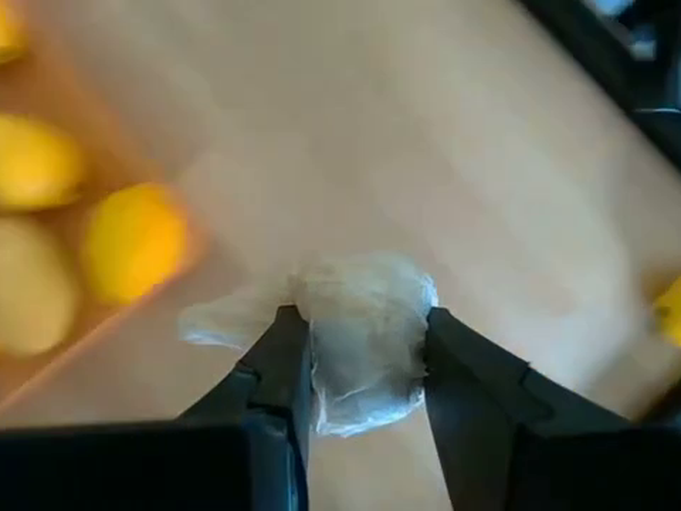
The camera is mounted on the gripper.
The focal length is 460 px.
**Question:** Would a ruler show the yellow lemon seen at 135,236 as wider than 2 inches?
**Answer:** Yep.

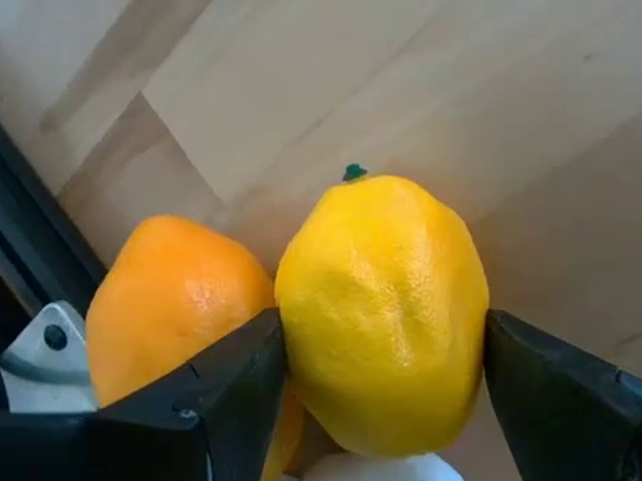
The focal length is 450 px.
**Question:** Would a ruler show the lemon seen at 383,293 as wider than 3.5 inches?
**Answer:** Nope.

